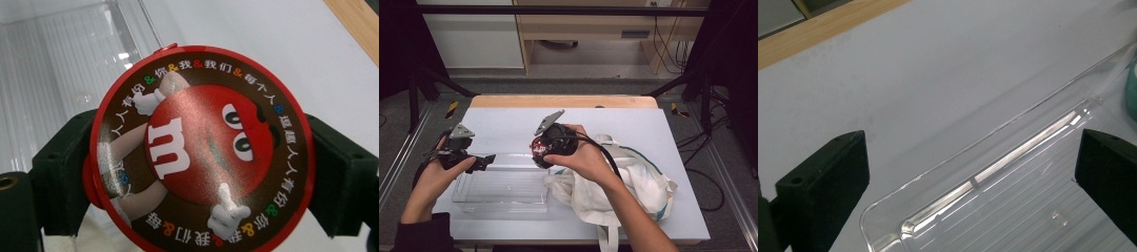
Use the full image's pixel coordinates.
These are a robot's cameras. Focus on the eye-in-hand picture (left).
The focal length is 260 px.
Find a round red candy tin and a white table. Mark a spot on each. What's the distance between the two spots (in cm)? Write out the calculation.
Round red candy tin: pixel (200, 150), depth ≈ 7.9 cm
White table: pixel (227, 15), depth ≈ 33.7 cm
Gap across the image ≈ 15.1 cm
Depth gap = 33.7 - 7.9 = 25.8 cm
Total distance = sqrt(gap across the image^2 + depth gap^2) = sqrt(15.1^2 + 25.8^2) = 29.9 cm
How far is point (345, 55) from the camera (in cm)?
32.8
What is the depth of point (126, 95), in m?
0.082
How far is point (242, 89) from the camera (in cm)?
8.4
